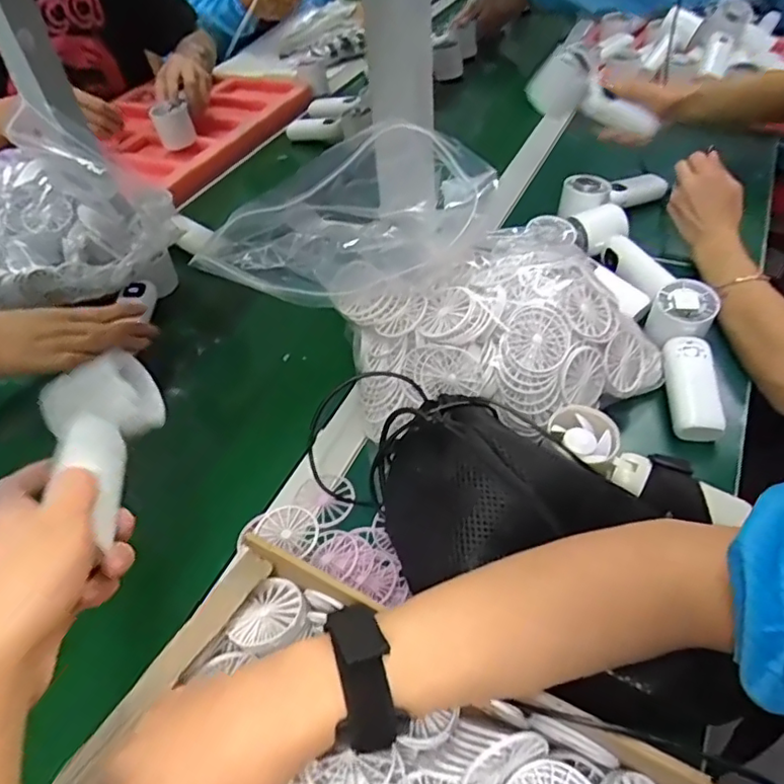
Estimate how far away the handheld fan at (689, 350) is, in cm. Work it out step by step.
Endpoints: (679, 279), (687, 442)
Actual span ≈ 14.7 cm
Span in the image = sqrt((687 - 679)^2 + (442 - 279)^2) = 163 px
Focal length ≈ 590 px
Depth = focal length * actual span / span in the image = 590 * 14.7 / 163 = 53.2 cm
